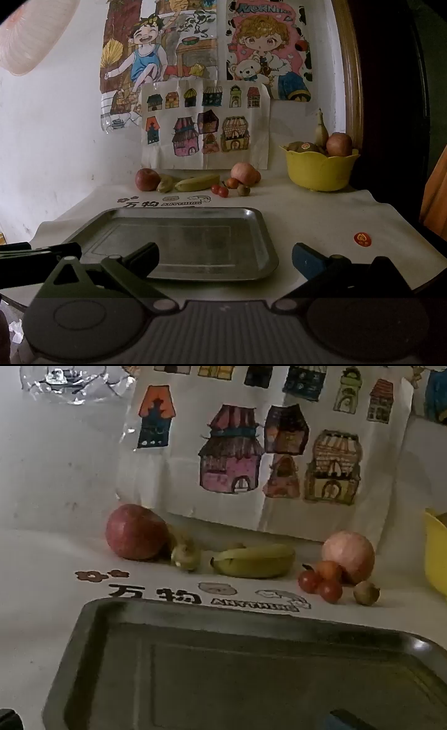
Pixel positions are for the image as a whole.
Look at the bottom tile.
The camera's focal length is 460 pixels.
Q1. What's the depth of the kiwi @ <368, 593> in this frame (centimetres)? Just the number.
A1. 49.7

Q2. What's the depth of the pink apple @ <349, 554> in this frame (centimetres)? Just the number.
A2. 54.9

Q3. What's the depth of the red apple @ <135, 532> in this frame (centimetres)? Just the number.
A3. 49.3

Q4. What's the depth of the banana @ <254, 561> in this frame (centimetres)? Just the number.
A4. 51.4

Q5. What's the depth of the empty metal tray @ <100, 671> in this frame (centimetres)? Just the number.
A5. 27.0

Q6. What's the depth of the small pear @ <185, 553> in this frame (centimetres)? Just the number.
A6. 49.8

